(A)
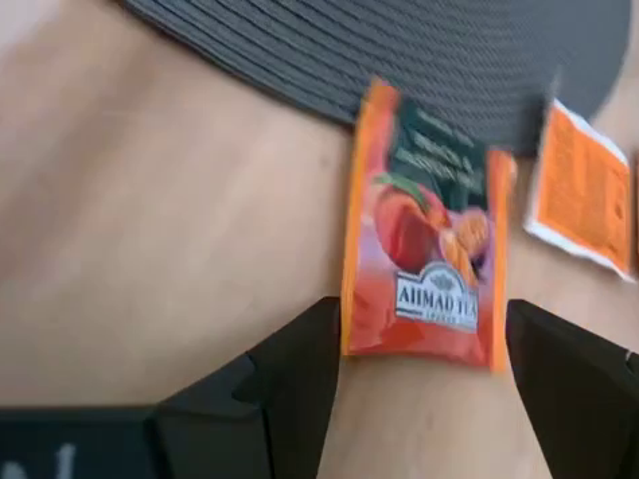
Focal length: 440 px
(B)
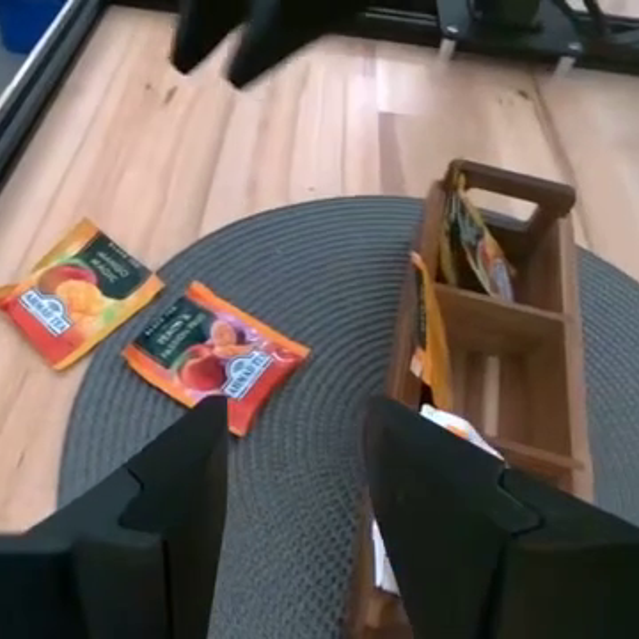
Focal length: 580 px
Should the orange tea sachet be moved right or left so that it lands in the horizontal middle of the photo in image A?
left
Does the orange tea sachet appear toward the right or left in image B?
left
